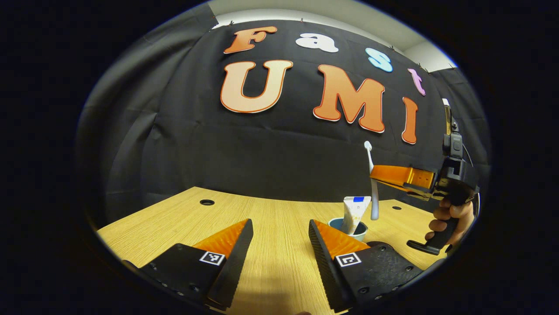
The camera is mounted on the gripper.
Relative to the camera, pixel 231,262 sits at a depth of 6.7 centimetres.
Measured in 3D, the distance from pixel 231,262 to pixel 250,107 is 62.1 centimetres.
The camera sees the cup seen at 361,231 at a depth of 21.3 centimetres.
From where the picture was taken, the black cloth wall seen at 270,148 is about 60.8 centimetres away.
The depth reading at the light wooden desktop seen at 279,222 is 42.9 centimetres.
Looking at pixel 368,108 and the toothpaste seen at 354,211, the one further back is pixel 368,108.
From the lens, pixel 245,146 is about 61.0 centimetres away.
